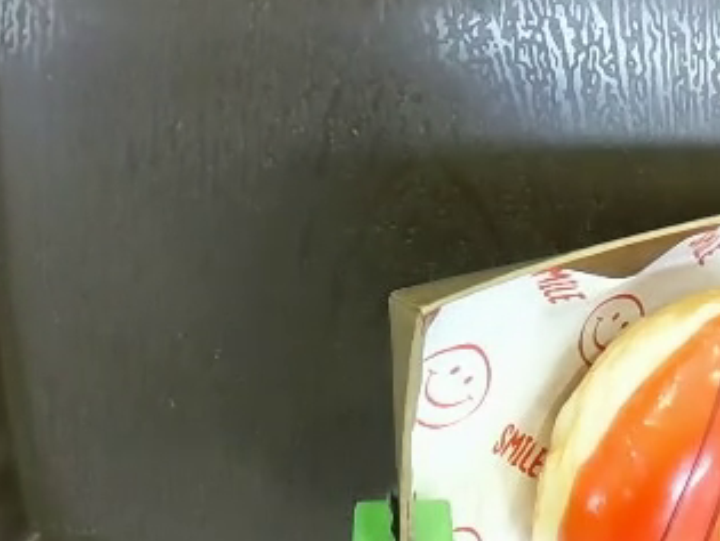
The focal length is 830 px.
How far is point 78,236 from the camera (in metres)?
0.208

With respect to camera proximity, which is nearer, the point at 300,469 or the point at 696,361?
the point at 696,361

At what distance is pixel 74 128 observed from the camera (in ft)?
0.653

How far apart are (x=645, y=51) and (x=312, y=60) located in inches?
3.12

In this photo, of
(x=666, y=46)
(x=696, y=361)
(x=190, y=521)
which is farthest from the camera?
(x=190, y=521)

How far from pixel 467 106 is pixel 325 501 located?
0.117m

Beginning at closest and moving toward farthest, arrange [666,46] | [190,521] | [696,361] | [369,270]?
[696,361] < [666,46] < [369,270] < [190,521]

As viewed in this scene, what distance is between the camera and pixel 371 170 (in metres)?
0.198

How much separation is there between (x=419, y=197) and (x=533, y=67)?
1.64 inches

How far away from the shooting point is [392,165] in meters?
0.198

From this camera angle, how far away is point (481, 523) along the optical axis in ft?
0.514

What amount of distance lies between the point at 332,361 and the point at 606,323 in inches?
3.24

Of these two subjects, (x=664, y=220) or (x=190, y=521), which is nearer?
(x=664, y=220)

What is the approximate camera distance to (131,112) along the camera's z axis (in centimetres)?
19.7

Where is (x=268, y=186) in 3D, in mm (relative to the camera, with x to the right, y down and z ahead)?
(-22, -21, 201)

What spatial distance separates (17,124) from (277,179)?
0.070 metres

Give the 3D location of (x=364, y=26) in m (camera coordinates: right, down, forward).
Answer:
(0.001, -0.057, 0.187)

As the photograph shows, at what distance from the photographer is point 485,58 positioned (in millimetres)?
188

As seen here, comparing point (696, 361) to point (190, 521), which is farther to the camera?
point (190, 521)

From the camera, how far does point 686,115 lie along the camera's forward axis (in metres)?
0.189

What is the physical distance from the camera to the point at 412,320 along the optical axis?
0.441 feet

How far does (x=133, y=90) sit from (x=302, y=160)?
4.6cm

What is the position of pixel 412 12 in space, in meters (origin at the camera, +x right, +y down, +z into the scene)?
(0.012, -0.060, 0.185)
